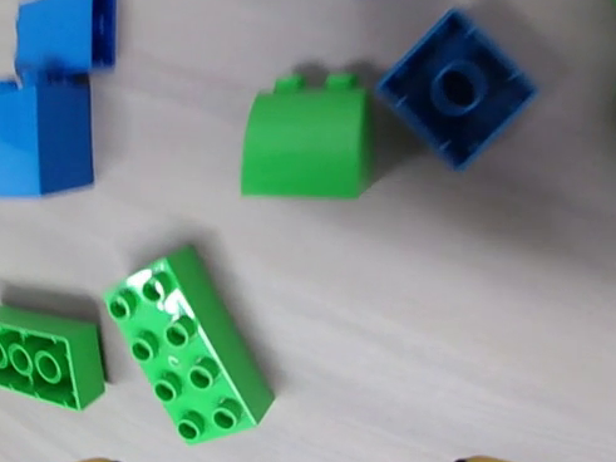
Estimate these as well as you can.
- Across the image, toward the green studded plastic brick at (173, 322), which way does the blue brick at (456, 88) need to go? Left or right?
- left
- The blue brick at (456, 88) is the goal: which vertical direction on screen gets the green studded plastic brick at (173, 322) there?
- up
